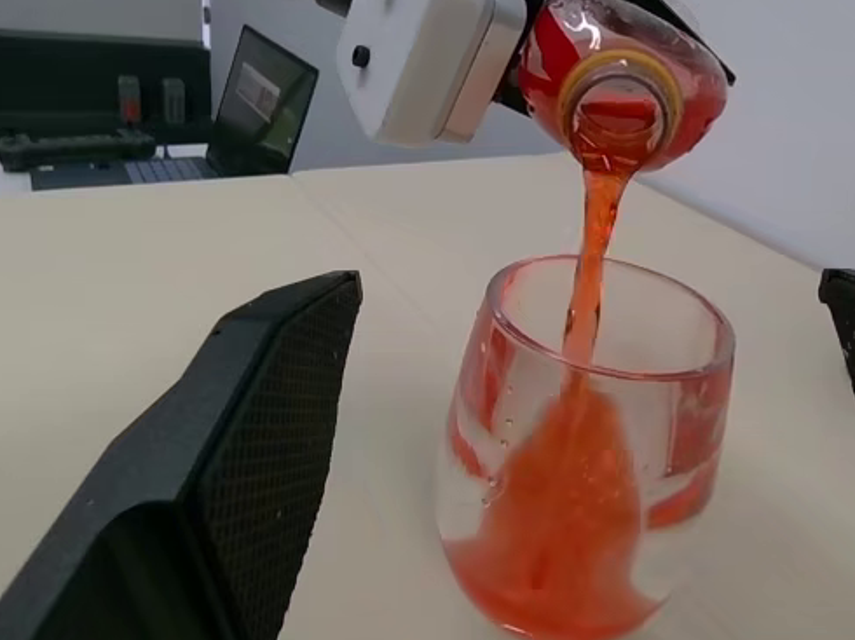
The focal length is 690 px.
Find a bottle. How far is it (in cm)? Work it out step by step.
Position in the image: (623, 88)
Opposite edges: (576, 155), (656, 18)
Size in pixels = √((656 − 576)² + (155 − 18)²) = 159 px
True size ≈ 4.0 cm
Depth = focal length × true size ÷ size in pixels = 690 × 4.0 ÷ 159 = 17.4 cm
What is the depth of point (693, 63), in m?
0.173
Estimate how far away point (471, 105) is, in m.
0.175
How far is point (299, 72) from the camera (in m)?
0.846
